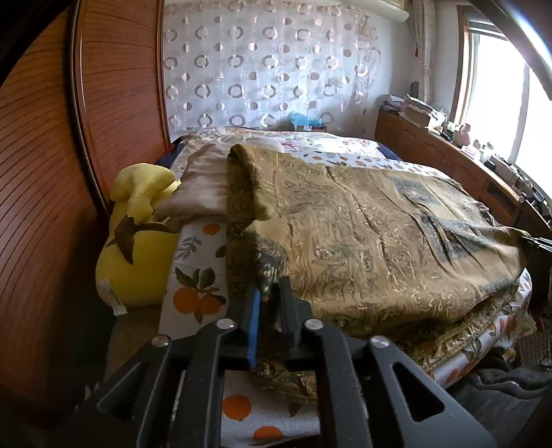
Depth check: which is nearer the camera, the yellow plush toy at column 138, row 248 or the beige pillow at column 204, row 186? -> The beige pillow
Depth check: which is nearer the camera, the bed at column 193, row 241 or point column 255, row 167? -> The bed at column 193, row 241
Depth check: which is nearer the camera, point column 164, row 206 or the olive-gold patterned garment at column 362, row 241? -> The olive-gold patterned garment at column 362, row 241
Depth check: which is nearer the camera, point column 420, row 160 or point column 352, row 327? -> Point column 352, row 327
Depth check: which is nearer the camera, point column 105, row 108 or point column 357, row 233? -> Point column 357, row 233
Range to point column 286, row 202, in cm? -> 23.2 centimeters
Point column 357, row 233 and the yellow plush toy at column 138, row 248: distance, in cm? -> 31.7 centimeters
